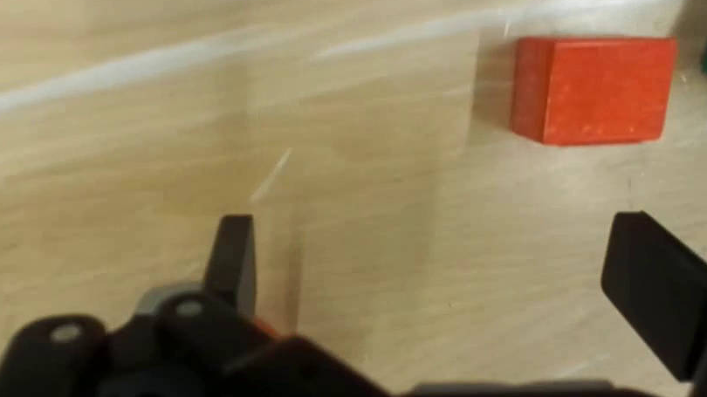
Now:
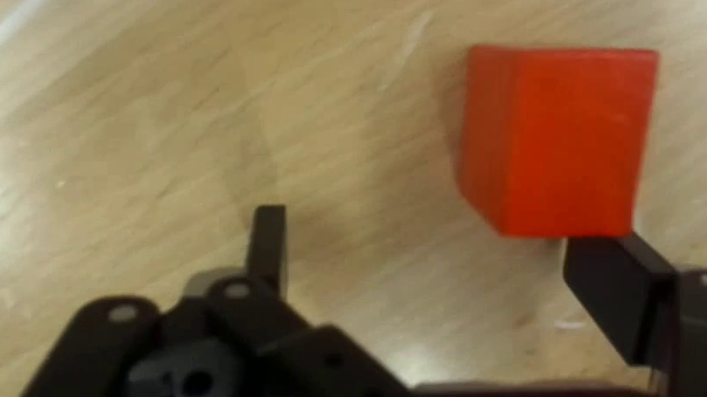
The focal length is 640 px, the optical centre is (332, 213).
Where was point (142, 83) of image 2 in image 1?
out of view
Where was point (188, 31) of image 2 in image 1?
[5, 208]
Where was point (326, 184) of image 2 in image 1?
hidden
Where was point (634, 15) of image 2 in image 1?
[375, 308]
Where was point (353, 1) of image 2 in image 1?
[160, 230]
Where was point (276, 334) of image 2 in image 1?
on the gripper
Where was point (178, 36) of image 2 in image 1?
out of view
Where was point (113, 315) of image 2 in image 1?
on the gripper
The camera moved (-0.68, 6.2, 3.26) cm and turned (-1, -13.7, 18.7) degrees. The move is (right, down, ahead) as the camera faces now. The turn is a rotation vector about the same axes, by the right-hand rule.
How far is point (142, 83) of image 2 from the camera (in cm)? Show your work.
Same point in image 1: out of view, so can't triangulate
Depth by eye ≈ 16.0 cm
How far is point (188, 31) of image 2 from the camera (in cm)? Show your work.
Same point in image 1: (5, 208)
Lens distortion: small
Corrected for the turn = (5, 208) rotated by (1, 13.7, -18.7) degrees = (190, 271)
Shift in y = 271 - 31 = 240 px
Pixels from centre = 271 - 213 = 58 px
Depth = (focal length × move down - pixels from centre × move ahead) / shift = (640 × 6.2 - 58 × 3.26) / 240 = (3968 - 189.08) / 240 = 3778.92 / 240 = 15.7 cm
